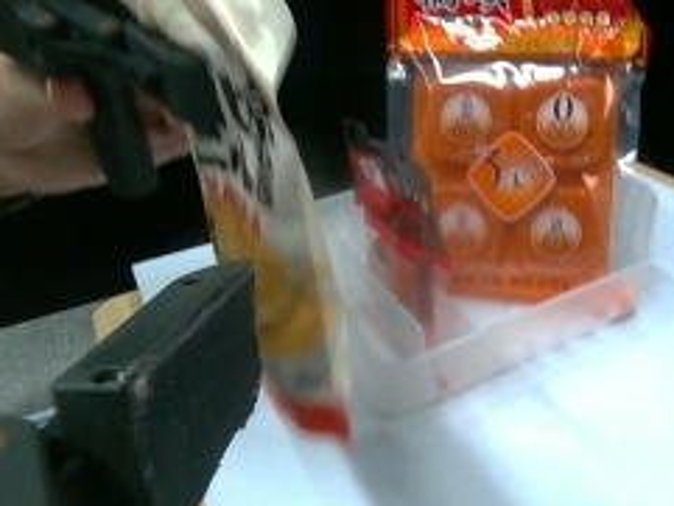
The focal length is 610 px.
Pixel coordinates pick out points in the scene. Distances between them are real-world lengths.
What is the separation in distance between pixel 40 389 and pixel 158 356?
1.564m

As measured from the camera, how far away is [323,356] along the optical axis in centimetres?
19.9

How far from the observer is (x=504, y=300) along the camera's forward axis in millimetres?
449

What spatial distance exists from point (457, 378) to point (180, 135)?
0.210 meters

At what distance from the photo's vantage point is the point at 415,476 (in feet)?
1.094

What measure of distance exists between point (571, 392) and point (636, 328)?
8.5 cm

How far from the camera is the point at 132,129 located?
290 millimetres

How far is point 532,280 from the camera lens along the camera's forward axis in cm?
43.4

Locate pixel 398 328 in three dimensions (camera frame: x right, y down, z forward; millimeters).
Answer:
(40, 48, 388)

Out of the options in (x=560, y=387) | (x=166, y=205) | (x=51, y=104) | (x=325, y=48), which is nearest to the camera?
(x=51, y=104)

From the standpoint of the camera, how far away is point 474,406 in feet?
1.214

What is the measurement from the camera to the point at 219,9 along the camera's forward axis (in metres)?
0.166

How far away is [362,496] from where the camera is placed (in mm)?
329

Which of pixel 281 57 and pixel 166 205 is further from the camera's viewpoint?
pixel 166 205

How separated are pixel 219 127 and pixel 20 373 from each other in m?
1.517

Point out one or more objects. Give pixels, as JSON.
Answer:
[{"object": "clear plastic tray", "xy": [502, 320]}]

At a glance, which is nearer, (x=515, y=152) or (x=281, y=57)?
(x=281, y=57)

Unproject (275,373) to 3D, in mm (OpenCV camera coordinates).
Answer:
(-20, 42, 215)
